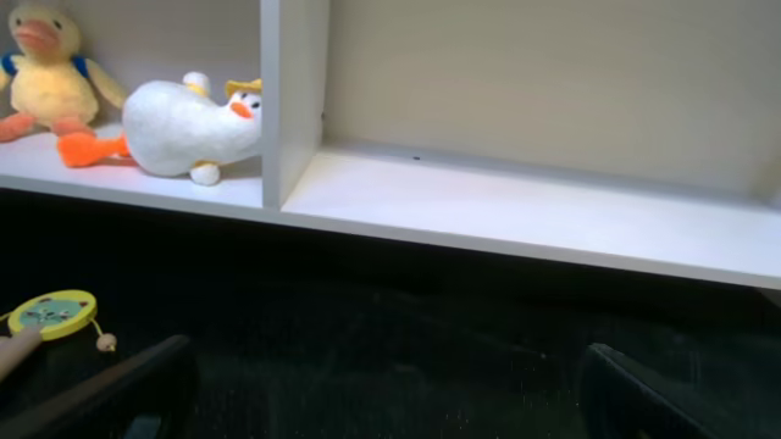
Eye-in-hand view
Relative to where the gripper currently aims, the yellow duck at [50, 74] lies 0.318 m left and 0.023 m up.
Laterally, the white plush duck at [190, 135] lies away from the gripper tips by 0.157 m left.
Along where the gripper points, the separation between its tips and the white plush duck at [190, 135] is 0.229 m.
